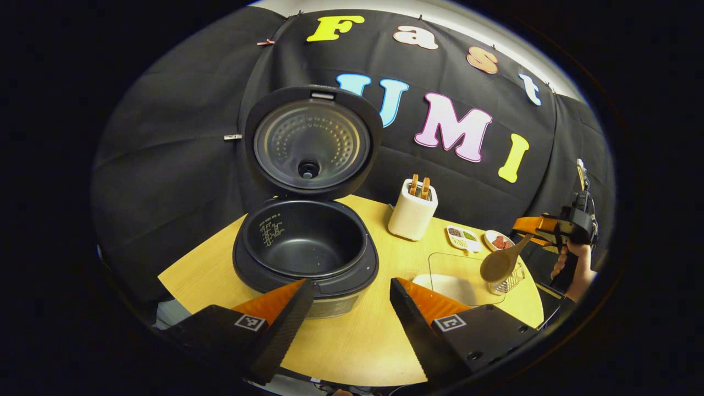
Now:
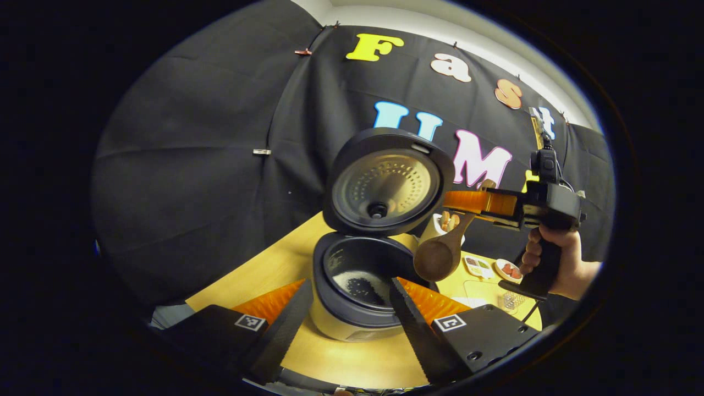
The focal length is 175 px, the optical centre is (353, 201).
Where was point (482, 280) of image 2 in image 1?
[467, 255]
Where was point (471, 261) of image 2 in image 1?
[455, 232]
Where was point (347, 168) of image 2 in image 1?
[261, 130]
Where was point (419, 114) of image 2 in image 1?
[383, 81]
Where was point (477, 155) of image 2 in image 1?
[451, 118]
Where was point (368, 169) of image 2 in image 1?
[282, 126]
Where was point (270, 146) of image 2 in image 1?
[240, 131]
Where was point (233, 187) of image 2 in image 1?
[209, 174]
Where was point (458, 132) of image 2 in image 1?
[428, 95]
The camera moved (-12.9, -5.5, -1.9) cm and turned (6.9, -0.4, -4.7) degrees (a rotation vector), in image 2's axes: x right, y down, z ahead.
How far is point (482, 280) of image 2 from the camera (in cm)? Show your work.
Match in image 1: (467, 255)
Lens distortion: too large to triangulate
Depth by eye ≈ 50.2 cm
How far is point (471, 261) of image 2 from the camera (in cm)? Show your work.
Match in image 1: (455, 232)
Lens distortion: too large to triangulate
Depth by eye ≈ 62.0 cm
